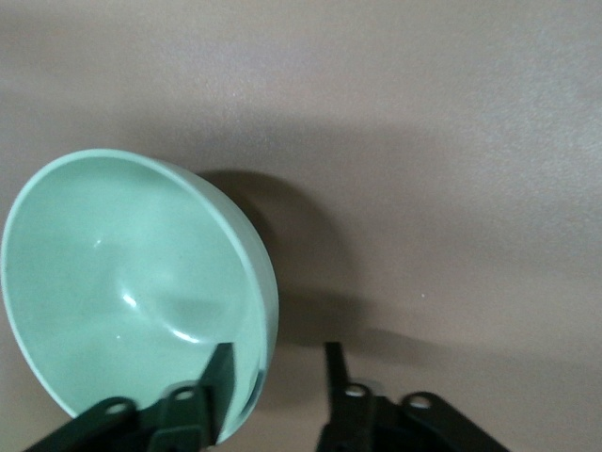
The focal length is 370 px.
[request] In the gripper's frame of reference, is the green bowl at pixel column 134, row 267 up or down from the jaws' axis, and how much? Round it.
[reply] up: 3 centimeters
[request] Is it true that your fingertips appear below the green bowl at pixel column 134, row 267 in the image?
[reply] yes
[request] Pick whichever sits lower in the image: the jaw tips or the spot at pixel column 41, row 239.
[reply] the jaw tips
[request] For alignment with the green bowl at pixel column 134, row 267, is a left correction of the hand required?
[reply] yes
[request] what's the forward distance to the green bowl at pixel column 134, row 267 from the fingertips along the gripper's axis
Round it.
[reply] approx. 3 centimeters
